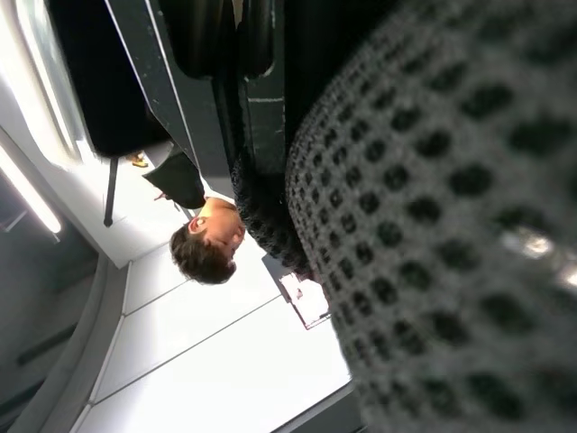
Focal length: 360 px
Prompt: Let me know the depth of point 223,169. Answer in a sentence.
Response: The image puts point 223,169 at a depth of 2.9 inches.

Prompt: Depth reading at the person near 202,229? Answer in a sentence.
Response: The camera's distance to the person near 202,229 comes out to 37.5 inches.

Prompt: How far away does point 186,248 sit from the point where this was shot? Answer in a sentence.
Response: The distance between the lens and point 186,248 is 37.3 inches.

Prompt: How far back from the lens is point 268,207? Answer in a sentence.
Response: Point 268,207 lies at roughly 3.0 inches from the camera.

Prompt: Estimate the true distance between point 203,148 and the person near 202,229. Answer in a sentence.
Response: The person near 202,229 lies at a distance from point 203,148 of about 35.8 inches.

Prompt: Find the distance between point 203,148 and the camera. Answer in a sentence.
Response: Point 203,148 lies at roughly 2.7 inches from the camera.

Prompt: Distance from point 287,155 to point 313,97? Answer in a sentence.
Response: Point 313,97 and point 287,155 sit about 0.5 inches from each other.

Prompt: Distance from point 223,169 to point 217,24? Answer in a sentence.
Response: distance from point 217,24 to point 223,169 is roughly 1.1 inches

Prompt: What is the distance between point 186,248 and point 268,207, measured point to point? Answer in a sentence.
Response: The actual distance between point 186,248 and point 268,207 is close to 36.0 inches.

